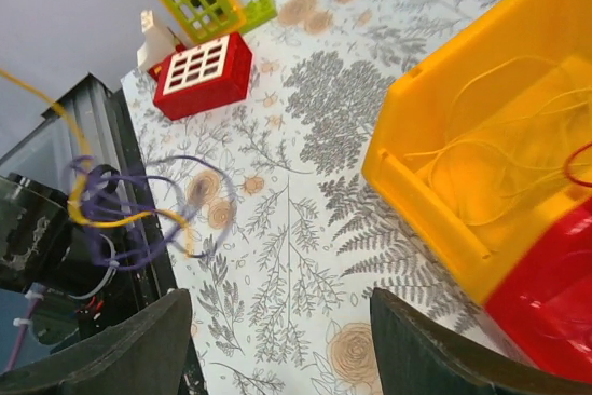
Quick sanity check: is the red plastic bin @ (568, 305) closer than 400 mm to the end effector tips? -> yep
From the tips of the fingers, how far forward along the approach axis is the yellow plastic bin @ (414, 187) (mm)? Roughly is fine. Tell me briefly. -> 109 mm from the fingertips.
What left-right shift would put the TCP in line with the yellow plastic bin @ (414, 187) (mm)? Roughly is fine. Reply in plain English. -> 79 mm right to line up with the yellow plastic bin @ (414, 187).
